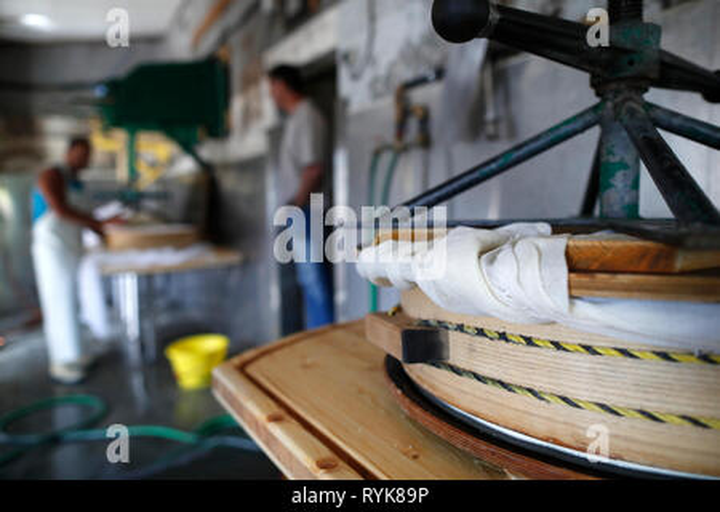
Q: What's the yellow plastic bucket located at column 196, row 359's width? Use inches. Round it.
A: Approximately 15 in.
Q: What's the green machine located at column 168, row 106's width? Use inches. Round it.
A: Approximately 36 in.
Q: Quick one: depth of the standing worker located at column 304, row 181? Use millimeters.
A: 3285 mm.
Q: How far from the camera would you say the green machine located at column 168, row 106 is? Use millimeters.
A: The camera is 4646 mm from the green machine located at column 168, row 106.
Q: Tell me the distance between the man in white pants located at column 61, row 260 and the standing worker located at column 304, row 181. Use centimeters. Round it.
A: 166 cm
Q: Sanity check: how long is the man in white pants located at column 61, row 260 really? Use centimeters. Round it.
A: About 150 cm.
